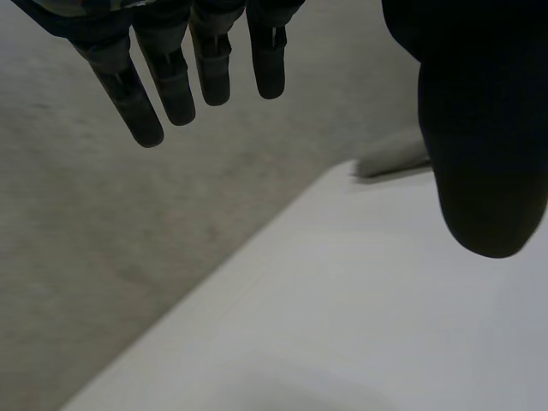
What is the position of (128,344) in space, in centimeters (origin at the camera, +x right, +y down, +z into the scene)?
(-26.4, 24.5, 60.0)

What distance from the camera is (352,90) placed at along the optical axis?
1105 millimetres

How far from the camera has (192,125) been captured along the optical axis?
730mm

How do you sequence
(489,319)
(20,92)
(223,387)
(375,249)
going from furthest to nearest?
(20,92), (375,249), (223,387), (489,319)

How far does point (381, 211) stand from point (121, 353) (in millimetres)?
514

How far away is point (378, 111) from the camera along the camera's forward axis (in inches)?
46.84

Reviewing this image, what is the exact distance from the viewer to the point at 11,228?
1.696 feet

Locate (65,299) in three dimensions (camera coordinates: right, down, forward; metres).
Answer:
(-0.345, 0.150, 0.550)

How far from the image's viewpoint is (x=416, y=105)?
1.366 metres

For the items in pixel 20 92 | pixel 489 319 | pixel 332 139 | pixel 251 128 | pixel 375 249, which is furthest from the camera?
pixel 332 139

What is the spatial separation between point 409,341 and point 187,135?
0.593 m

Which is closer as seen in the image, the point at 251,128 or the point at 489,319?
the point at 489,319

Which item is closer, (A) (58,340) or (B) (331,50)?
(A) (58,340)

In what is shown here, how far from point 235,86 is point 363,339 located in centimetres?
67.3

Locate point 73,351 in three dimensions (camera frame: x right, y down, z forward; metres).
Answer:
(-0.332, 0.236, 0.548)

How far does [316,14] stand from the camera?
3.399 ft

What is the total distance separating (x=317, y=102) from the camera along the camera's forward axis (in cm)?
99.0

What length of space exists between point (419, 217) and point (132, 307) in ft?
1.686

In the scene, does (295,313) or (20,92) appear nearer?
(295,313)

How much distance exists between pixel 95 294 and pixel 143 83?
413mm

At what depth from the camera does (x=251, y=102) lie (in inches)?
33.03

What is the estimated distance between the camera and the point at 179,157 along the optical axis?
70.3 cm

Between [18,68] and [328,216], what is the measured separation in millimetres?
589
